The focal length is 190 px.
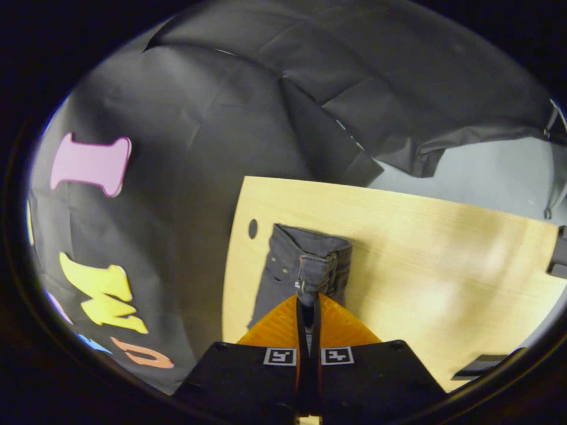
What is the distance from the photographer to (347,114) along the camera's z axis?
0.653m

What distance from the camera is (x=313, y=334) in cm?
8.2

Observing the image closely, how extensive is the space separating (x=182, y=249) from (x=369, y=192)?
0.566m

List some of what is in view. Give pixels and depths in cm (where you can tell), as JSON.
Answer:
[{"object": "table", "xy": [430, 248], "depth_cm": 15.7}, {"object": "black box", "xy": [566, 254]}, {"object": "waistband", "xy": [315, 268]}, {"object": "black cloth wall", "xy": [194, 177], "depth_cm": 54.4}, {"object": "waist", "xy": [288, 260], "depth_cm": 32.2}]

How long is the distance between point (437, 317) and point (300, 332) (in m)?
0.172

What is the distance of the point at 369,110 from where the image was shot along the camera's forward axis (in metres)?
0.601

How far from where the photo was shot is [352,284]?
0.758 feet

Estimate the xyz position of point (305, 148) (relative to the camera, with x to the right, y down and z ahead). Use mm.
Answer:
(77, -270, 670)

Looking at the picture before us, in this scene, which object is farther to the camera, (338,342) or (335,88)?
(335,88)

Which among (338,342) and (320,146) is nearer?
(338,342)

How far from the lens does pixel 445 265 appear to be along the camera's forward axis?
0.138 meters

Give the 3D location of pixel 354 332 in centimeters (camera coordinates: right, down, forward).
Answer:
(3.6, 7.4, 8.0)

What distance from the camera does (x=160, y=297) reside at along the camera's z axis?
0.493m

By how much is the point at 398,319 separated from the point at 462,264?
107mm

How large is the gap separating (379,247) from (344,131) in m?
0.739

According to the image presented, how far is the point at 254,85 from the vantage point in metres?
0.491

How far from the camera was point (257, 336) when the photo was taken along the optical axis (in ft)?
0.266
